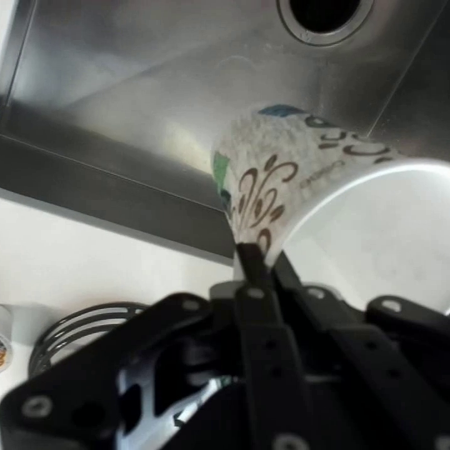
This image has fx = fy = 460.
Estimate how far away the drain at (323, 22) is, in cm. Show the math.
True size ≈ 9.3 cm
Endpoints: (283, 22), (362, 22)
Size in the image = 362 - 283 = 79 px
Depth = focal length * true size / size in the image = 460 * 9.3 / 79 = 54.2 cm
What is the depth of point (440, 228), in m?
0.173
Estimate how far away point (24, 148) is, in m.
0.519
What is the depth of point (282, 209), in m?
0.150
